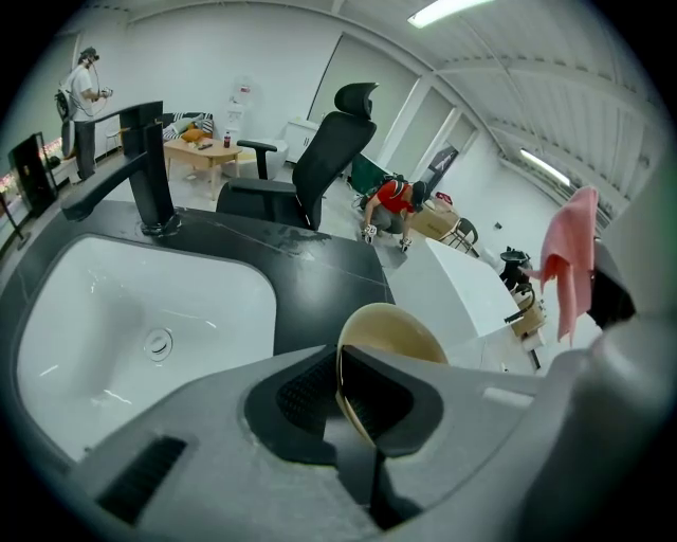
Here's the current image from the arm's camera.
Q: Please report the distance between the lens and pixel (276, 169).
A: about 72.9 inches
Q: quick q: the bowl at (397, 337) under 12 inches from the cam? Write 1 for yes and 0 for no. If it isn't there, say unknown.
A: 1
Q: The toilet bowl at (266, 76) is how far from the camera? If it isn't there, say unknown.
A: unknown
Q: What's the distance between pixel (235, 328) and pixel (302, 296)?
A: about 3.5 inches
